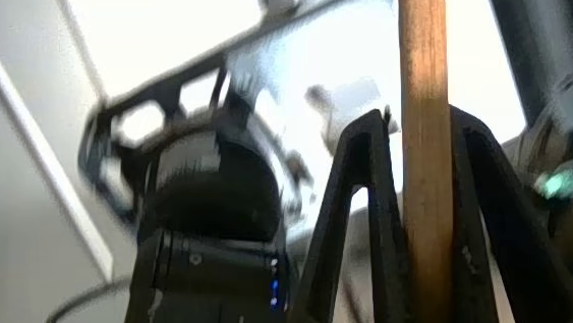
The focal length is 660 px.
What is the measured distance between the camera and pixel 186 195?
36.7 cm

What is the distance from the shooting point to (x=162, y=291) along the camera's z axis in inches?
12.56

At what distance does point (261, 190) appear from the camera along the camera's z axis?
379 millimetres

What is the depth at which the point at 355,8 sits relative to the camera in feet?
1.306

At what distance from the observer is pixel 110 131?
0.431 meters

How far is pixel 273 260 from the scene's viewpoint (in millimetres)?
345

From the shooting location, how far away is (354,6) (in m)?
0.397

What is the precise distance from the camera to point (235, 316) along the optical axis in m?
0.318

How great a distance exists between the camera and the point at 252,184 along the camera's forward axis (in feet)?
1.240
